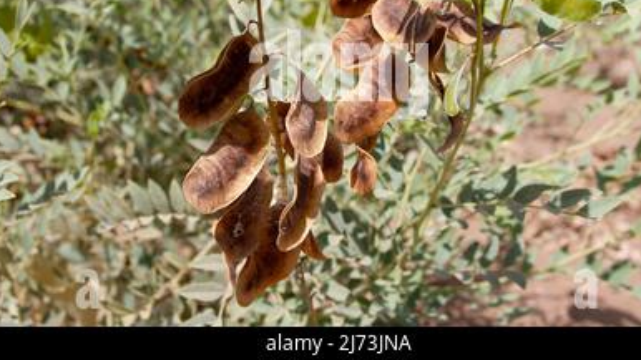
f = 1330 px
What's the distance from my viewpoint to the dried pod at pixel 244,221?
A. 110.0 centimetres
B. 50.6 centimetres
B. 50.6 centimetres
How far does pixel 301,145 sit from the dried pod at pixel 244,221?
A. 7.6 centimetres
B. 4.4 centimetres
B. 4.4 centimetres
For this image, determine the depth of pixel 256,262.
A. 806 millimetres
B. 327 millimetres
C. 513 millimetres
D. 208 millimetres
C. 513 millimetres
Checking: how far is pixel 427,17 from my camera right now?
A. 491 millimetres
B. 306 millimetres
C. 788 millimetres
A. 491 millimetres
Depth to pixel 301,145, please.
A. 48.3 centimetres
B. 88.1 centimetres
A. 48.3 centimetres
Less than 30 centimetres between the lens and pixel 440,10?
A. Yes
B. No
B. No
